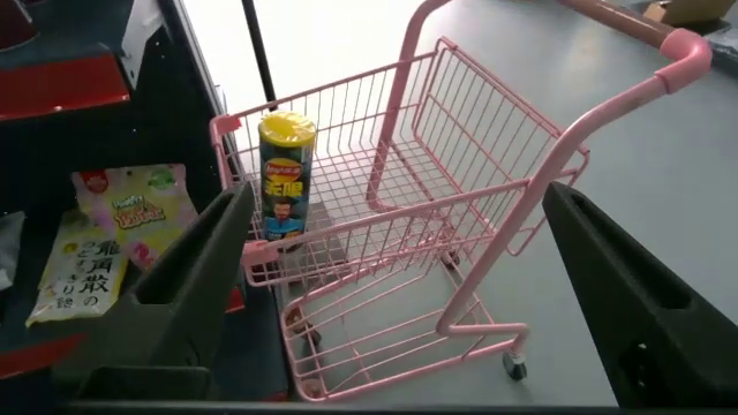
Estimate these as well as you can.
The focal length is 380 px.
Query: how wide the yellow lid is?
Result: Roughly 2.6 inches.
